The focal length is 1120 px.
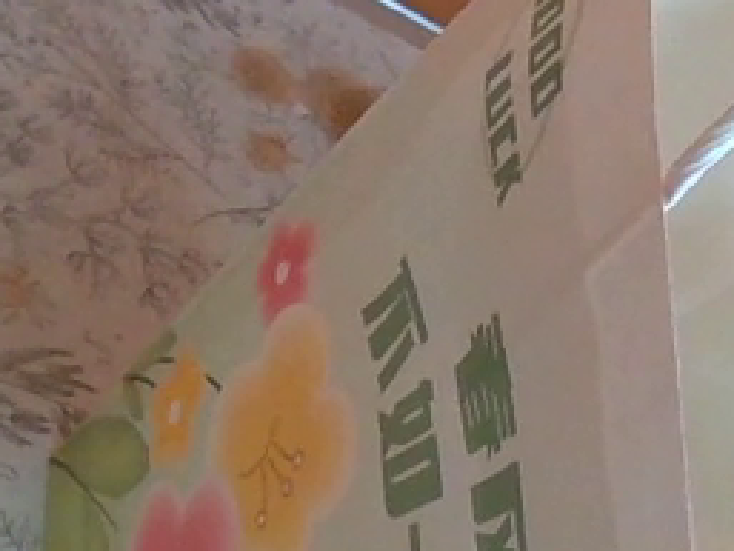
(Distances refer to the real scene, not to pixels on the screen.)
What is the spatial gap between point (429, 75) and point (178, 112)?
27.0 cm

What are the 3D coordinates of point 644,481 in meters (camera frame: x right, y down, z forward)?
(0.029, 0.021, 0.114)

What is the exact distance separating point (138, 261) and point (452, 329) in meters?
0.26

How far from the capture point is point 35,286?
0.37 m

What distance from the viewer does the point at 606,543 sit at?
0.12 m

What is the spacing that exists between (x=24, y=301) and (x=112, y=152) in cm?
7.5

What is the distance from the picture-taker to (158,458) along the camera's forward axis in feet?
0.87

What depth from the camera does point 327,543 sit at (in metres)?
0.18

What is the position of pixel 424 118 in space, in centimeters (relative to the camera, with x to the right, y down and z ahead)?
(1.0, -2.5, 18.8)

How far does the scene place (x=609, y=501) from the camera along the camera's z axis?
0.386 ft

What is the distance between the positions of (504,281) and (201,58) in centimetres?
34.0

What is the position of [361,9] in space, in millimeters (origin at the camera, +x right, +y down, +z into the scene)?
(-2, -126, 553)

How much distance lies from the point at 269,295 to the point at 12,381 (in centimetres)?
15.7

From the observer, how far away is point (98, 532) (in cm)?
28.8

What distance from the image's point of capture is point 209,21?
18.88 inches

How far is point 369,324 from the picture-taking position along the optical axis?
185 mm

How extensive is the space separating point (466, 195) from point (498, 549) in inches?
2.17

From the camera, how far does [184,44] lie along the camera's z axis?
46.4 centimetres
